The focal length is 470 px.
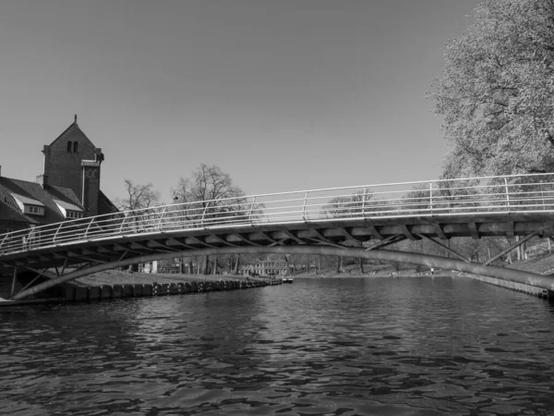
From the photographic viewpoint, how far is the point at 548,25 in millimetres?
27078

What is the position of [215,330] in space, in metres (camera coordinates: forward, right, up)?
(21.31, -2.76, -5.49)

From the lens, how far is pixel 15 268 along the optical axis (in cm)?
3478

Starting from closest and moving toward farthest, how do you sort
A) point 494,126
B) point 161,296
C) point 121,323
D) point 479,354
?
1. point 479,354
2. point 121,323
3. point 494,126
4. point 161,296

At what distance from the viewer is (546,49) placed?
2759 centimetres

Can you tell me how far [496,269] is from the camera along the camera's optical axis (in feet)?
57.0

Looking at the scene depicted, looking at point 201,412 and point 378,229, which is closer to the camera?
point 201,412

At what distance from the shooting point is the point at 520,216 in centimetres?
1672

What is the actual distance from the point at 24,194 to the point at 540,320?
57227mm

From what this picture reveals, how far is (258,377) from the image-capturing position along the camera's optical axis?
12172mm

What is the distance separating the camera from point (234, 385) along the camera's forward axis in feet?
37.4

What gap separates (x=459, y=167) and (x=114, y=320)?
23.4 m

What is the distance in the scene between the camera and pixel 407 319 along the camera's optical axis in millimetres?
25125

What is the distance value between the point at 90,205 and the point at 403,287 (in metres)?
44.6

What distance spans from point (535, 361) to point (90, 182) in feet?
210

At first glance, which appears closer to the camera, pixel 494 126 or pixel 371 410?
pixel 371 410

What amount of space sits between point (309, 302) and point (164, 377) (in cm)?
2750

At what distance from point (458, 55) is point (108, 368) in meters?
28.0

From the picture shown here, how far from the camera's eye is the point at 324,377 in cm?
1210

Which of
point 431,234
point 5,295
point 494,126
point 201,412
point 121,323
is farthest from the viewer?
point 5,295

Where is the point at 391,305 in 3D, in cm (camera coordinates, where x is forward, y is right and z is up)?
(3431, 824, -704)

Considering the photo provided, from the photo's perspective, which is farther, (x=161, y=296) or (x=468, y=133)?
(x=161, y=296)

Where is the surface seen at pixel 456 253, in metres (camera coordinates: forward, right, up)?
(18.00, 6.81, -1.73)
